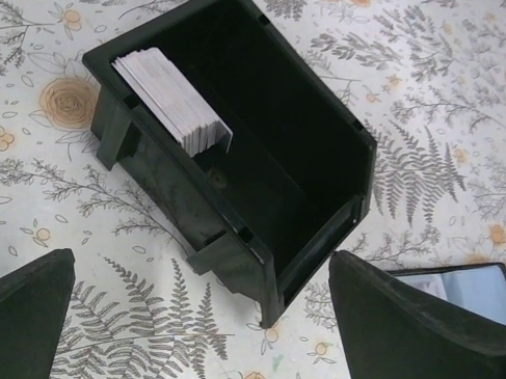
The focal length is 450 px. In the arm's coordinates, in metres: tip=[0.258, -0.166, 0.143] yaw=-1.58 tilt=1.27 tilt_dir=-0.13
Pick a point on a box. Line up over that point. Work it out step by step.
Box: pixel (263, 204)
Spot straight below the gripper: (124, 311)
Offset right in the image ≈ 0.095 m
Offset up in the image ≈ 0.081 m
Image right, in the arm's axes = (cos(yaw), sin(yaw)) = (cos(-1.58), sin(-1.58)) = (-0.009, -1.000)
Image up, in the arm's axes = (-sin(yaw), cos(yaw)) = (1.000, -0.009)
Move = offset right × image right + offset up × image up = 0.095 × (-0.009, -1.000) + 0.081 × (1.000, -0.009) = (0.080, -0.096) m
Goal = tip + move = (0.258, -0.166) + (0.080, -0.096) = (0.338, -0.262) m
Distance to move = √(0.080² + (-0.096)²) = 0.125 m
Lined up to begin with (within 0.02 m)? 0.125 ≥ 0.02, so no
